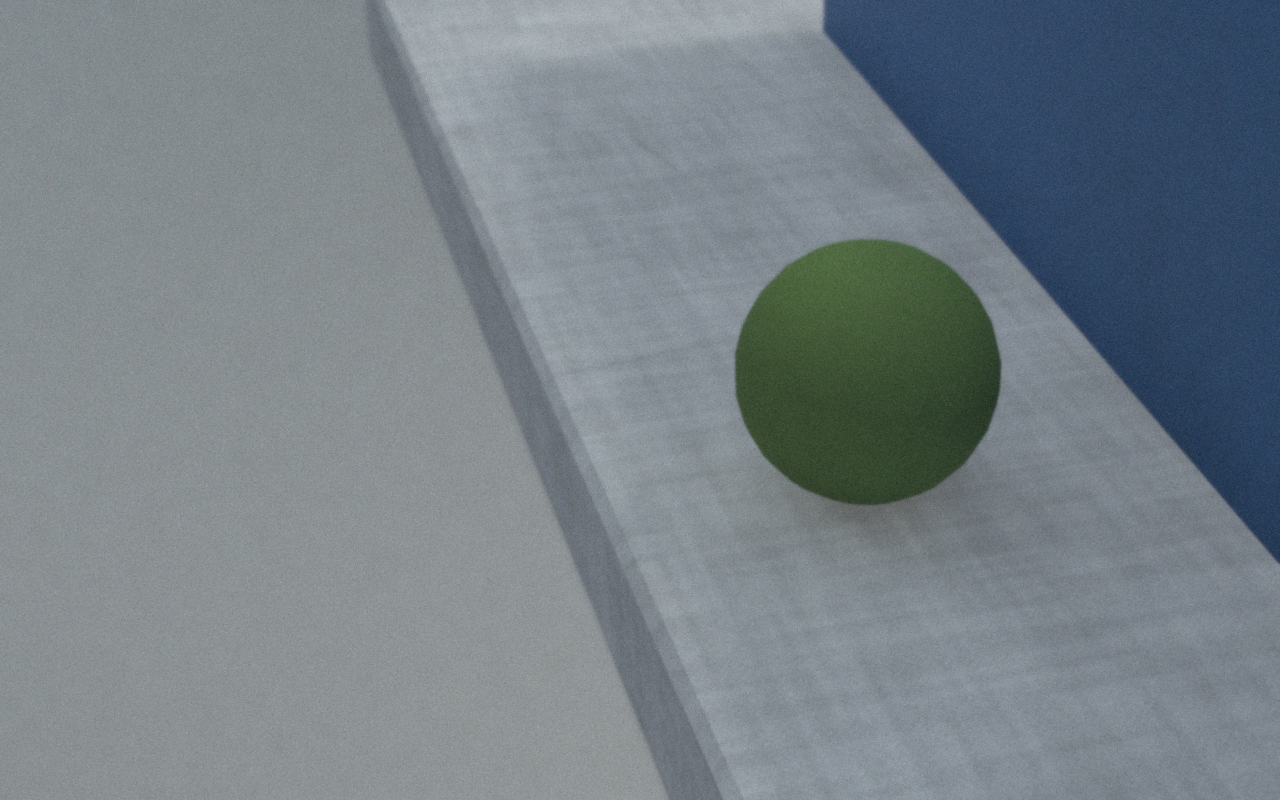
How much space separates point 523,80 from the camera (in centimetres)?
52.1

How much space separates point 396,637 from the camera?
192.9 cm

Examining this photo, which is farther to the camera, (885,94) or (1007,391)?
(885,94)

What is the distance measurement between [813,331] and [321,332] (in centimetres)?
219.7

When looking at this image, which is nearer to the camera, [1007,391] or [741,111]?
[1007,391]

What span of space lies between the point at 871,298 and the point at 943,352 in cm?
1.4

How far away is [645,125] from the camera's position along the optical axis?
491 mm

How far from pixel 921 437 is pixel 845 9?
227 mm

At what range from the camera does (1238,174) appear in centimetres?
31.9

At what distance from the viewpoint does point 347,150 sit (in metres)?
2.974

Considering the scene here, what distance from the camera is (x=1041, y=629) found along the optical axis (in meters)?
0.310

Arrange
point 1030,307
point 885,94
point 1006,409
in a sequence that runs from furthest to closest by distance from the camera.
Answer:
1. point 885,94
2. point 1030,307
3. point 1006,409

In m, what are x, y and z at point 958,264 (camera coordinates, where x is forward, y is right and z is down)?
(0.420, 0.064, -0.027)

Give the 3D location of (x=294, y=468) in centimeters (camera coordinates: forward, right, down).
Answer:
(220.3, -36.5, 7.2)

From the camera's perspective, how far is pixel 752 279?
417mm

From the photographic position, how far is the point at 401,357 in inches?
95.06

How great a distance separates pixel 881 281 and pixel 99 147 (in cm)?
284.1
